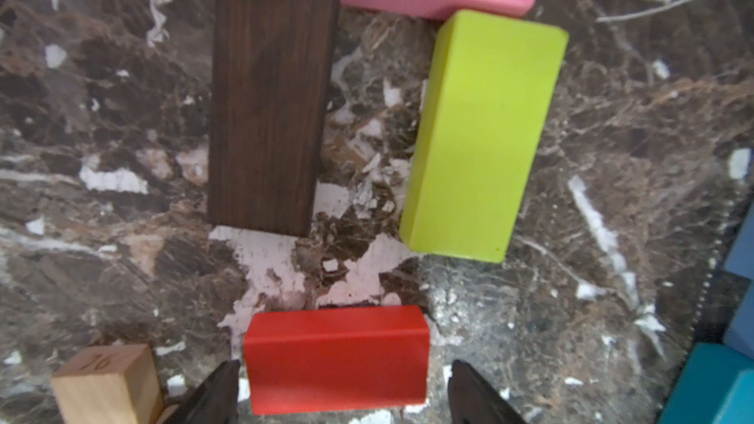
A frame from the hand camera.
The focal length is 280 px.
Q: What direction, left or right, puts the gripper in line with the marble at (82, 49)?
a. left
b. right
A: a
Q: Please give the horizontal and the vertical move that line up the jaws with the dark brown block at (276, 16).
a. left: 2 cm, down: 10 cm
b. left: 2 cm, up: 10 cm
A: b
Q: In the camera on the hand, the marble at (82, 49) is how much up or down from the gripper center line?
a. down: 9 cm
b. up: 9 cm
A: b
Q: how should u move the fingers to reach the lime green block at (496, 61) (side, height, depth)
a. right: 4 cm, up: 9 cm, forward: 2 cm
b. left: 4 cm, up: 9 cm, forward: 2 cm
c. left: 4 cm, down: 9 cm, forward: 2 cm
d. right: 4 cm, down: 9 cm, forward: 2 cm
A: a
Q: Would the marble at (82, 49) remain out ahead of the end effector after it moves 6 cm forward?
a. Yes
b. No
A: b
